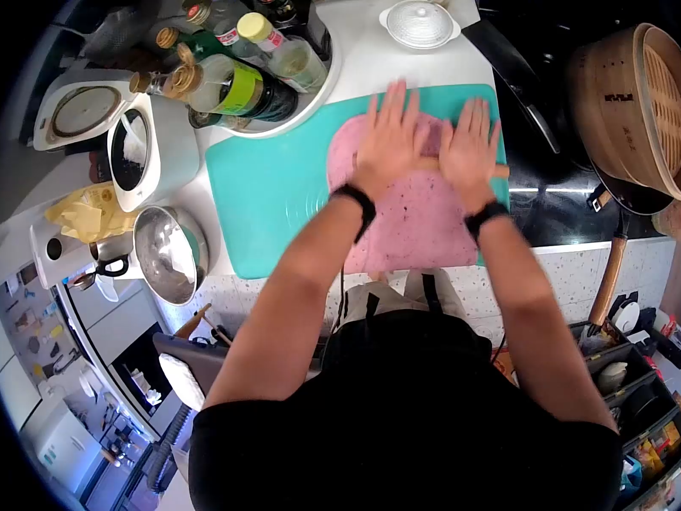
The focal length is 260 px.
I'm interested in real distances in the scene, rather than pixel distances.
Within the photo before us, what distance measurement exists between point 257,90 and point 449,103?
0.990 ft

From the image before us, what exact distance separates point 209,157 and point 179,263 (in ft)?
1.01

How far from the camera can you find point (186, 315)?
1.91 meters

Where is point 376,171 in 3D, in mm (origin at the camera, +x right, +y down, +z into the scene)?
(54, -130, 389)

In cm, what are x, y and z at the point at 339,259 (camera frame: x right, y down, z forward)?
(-0.2, 0.5, 33.2)

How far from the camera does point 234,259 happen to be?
0.58 metres

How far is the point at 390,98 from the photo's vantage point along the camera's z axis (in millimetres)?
354

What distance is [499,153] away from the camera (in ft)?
1.26

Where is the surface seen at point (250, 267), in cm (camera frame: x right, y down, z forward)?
(-20.6, 2.7, 57.5)

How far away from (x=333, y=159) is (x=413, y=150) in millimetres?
149

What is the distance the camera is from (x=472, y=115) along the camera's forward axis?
1.133 feet

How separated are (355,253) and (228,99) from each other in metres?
0.36

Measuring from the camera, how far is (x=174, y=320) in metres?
1.97

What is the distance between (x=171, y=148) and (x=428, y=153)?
0.58 meters

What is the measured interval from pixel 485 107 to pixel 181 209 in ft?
2.31

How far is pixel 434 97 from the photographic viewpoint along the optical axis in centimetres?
36.3

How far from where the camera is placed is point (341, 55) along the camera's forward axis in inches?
14.95

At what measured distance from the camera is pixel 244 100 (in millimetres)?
279

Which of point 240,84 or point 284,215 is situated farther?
point 284,215
